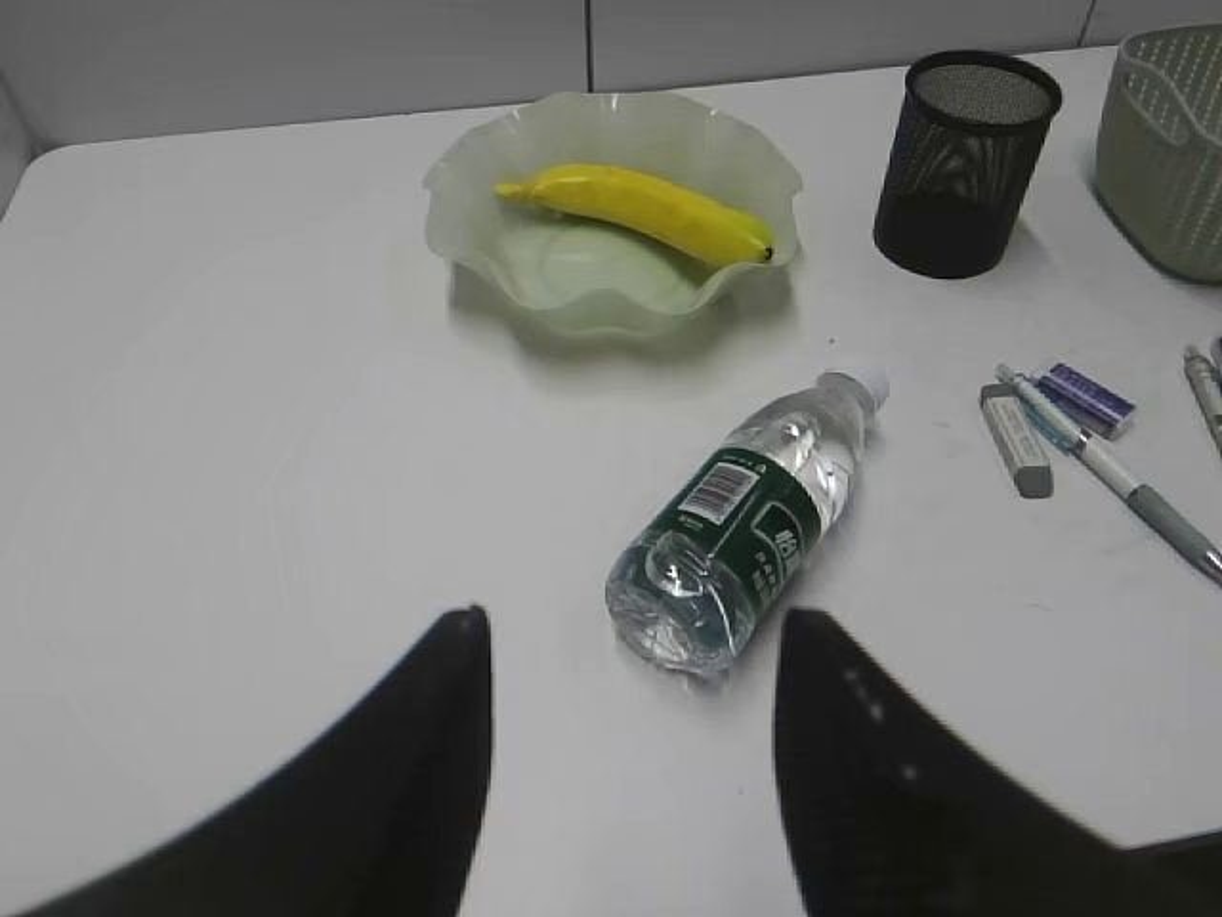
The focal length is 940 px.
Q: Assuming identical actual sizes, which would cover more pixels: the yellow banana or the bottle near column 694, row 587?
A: the bottle
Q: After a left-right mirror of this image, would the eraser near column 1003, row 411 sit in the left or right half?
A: left
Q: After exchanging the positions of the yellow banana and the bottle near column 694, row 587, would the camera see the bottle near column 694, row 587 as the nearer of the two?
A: no
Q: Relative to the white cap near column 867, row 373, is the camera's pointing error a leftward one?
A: yes
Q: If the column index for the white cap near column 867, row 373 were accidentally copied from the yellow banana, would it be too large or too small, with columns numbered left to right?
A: too small
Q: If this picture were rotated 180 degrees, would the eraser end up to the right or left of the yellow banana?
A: left
